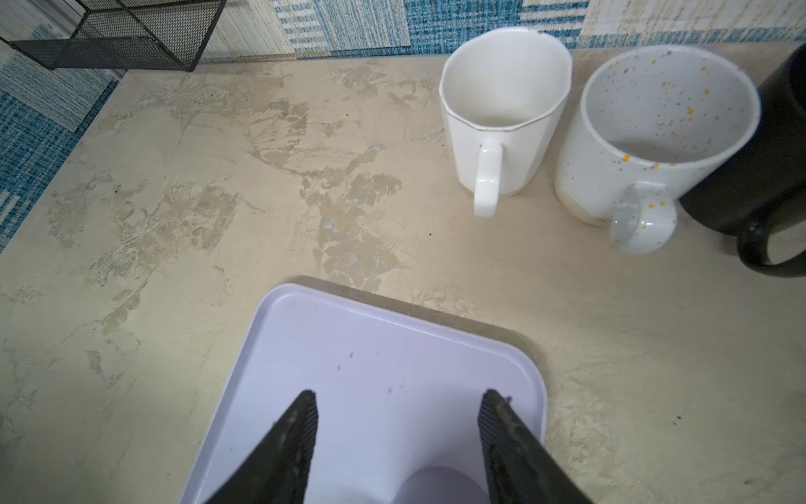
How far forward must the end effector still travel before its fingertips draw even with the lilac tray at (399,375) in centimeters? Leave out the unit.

11.0

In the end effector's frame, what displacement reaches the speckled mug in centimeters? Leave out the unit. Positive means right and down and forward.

+20.5, -7.6, +16.9

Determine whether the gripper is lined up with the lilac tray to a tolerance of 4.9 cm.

no

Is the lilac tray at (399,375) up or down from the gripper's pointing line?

down

